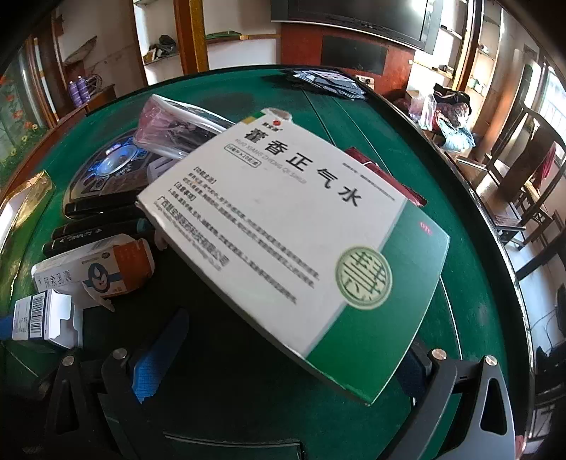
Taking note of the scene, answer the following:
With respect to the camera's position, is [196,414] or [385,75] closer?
[196,414]

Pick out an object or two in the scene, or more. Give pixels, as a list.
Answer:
- dark screen [357, 17]

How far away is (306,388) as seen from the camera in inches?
3.65

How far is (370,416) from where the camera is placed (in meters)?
0.08

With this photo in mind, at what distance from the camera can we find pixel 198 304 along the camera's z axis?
11.7cm

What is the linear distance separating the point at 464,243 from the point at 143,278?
24.9cm

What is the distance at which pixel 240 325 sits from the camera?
111 millimetres

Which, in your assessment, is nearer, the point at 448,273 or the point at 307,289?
the point at 307,289

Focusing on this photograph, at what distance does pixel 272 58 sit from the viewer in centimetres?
107.6

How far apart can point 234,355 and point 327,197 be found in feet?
0.29

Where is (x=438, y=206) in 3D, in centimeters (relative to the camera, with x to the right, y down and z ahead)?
(15.0, -3.6, 16.2)

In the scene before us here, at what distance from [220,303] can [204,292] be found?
0.041ft

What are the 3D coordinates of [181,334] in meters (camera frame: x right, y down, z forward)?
(-0.051, 0.047, 0.098)

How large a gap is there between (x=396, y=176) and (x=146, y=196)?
204 mm

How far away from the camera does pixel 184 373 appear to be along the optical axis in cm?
9.5

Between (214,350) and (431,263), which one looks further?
(214,350)

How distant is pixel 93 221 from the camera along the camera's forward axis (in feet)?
0.46

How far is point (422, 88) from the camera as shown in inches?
42.56
